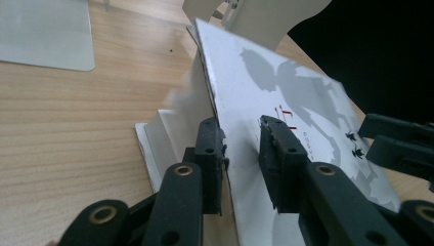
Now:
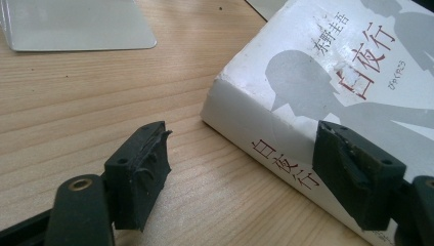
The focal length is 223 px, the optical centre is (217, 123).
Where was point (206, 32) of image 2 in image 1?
[146, 67]
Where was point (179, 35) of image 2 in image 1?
[119, 65]
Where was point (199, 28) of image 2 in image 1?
[141, 62]
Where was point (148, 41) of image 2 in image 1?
[87, 66]
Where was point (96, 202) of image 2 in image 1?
on the gripper
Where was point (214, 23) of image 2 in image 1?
[158, 61]
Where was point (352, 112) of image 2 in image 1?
hidden
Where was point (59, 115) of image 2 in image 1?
out of view
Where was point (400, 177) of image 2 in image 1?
on the gripper
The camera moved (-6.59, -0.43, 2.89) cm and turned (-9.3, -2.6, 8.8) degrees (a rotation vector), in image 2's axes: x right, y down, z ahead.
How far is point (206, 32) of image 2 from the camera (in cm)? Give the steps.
Same point in image 1: (146, 67)
Lens distortion: small
Corrected for the turn = (146, 67) rotated by (9.3, 2.6, -8.8) degrees = (143, 39)
Disparity in x = 143 - 206 = -63 px
Pixels from centre = 143 - 217 = -74 px
Depth = (focal length * move right - pixels from centre * move ahead) / disparity = (223 * (-6.59) - (-74) * 2.89) / (-63) = (-1469.57 - (-213.86)) / (-63) = -1255.71 / (-63) = 19.9 cm
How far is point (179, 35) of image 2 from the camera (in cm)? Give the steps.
Same point in image 1: (119, 65)
Lens distortion: small
Corrected for the turn = (119, 65) rotated by (9.3, 2.6, -8.8) degrees = (115, 42)
Disparity in x = 115 - 179 = -64 px
Pixels from centre = 115 - 217 = -102 px
Depth = (focal length * move right - pixels from centre * move ahead) / disparity = (223 * (-6.59) - (-102) * 2.89) / (-64) = (-1469.57 - (-294.78)) / (-64) = -1174.79 / (-64) = 18.4 cm
